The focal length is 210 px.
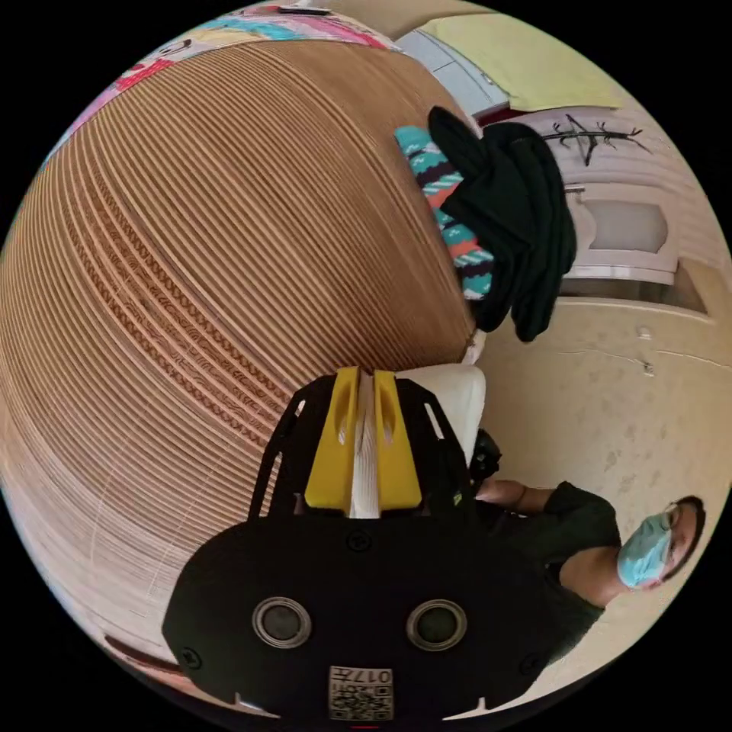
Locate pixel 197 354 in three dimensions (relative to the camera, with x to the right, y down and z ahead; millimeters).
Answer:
(-184, -21, 189)

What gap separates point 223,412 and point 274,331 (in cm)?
11.3

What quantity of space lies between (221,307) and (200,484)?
0.217 m

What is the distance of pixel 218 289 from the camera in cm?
19.0

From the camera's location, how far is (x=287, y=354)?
254 millimetres

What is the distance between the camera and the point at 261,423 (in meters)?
0.248

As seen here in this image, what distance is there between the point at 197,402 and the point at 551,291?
639mm

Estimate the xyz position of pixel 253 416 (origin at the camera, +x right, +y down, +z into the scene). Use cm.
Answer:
(-14.0, 5.2, 24.0)

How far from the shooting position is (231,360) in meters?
0.215

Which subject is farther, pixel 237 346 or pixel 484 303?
pixel 484 303

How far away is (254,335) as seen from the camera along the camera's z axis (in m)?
0.225

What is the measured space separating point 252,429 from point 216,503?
0.123 m

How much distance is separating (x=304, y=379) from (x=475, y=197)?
438 mm

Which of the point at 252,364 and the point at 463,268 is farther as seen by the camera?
the point at 463,268

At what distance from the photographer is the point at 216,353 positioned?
0.666 ft

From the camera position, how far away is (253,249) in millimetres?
204

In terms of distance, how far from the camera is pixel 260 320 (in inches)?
8.96

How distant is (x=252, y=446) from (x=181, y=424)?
92 millimetres

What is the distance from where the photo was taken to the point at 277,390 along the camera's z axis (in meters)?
0.255

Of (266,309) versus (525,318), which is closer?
(266,309)

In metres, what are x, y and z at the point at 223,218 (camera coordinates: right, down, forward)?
(-0.163, -0.174, 0.171)
